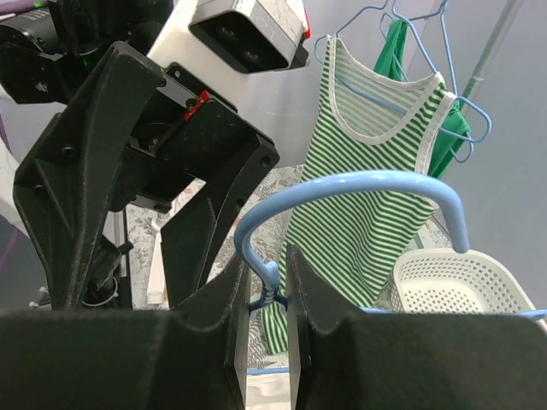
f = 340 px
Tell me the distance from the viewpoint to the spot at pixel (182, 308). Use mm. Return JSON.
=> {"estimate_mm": 80}
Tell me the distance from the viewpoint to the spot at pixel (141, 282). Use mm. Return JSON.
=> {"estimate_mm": 640}
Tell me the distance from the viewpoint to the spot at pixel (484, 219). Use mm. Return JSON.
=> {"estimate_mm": 731}
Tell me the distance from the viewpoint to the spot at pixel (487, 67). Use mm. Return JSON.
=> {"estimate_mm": 557}
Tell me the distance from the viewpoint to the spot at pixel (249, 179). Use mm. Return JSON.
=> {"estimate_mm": 211}
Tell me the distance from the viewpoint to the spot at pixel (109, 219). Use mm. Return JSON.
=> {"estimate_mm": 736}
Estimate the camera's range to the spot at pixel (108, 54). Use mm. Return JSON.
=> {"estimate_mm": 139}
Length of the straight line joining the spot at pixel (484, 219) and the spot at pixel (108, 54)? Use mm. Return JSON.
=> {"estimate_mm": 801}
